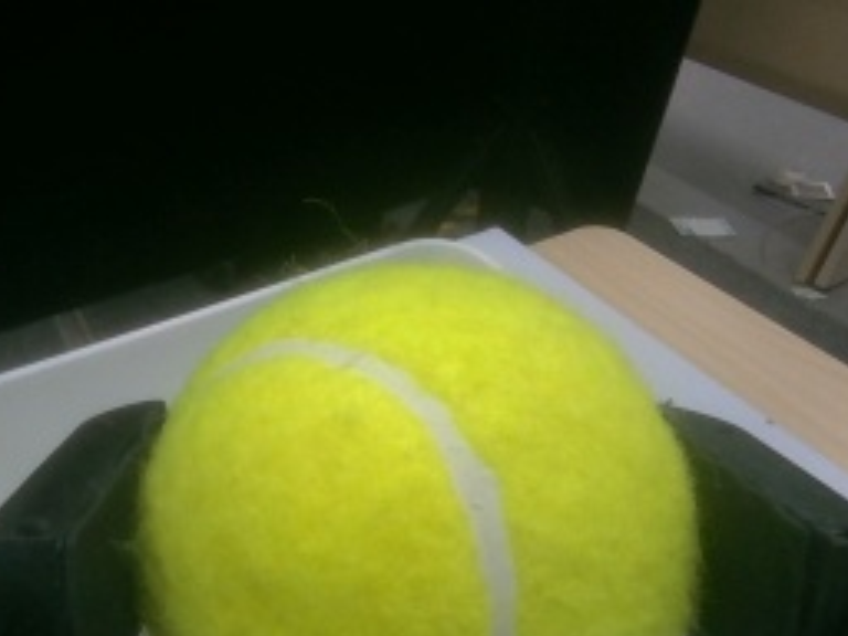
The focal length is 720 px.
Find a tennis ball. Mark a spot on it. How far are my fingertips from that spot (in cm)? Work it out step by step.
Where the fingertips would meet: pixel (393, 439), depth ≈ 11.2 cm
Tennis ball: pixel (419, 548), depth ≈ 6.7 cm
Forward = object depth - fingertip depth = 6.7 - 11.2 = -4.5 cm
Right of the fingertips ≈ -0.1 cm
Down from the fingertips ≈ 0.8 cm
Straight-line distance = √(forward² + right² + down²) = √((-4.5)² + (-0.1)² + 0.8²) = 4.6 cm
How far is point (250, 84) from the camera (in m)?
1.15
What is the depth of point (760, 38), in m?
1.45
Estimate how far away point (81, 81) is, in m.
1.02
